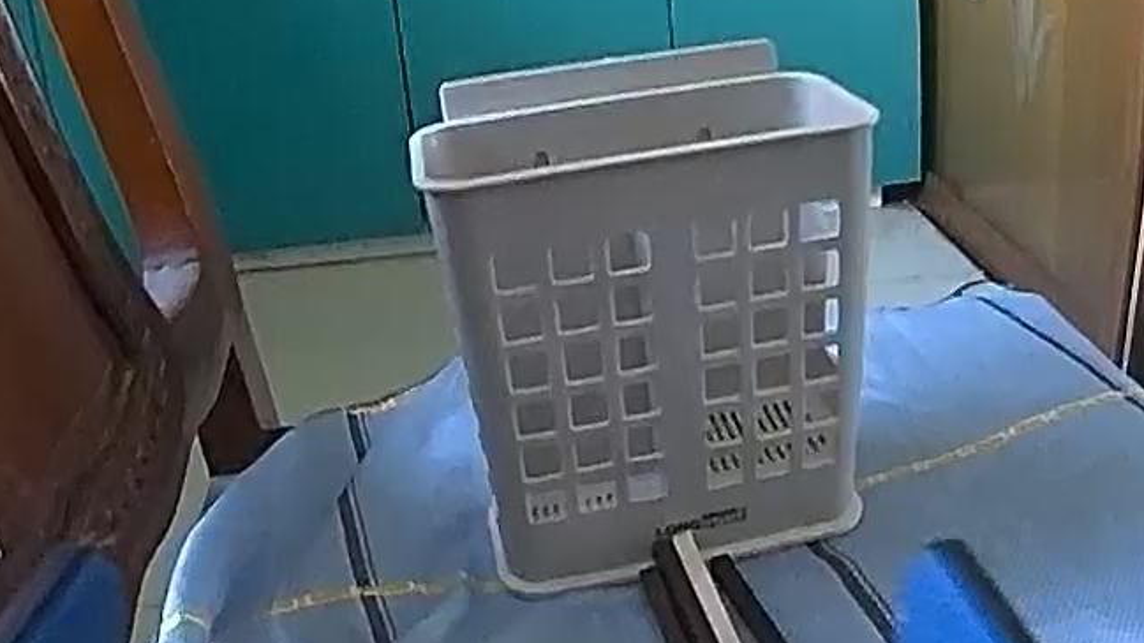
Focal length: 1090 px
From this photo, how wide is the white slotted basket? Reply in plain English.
132 mm, roughly.
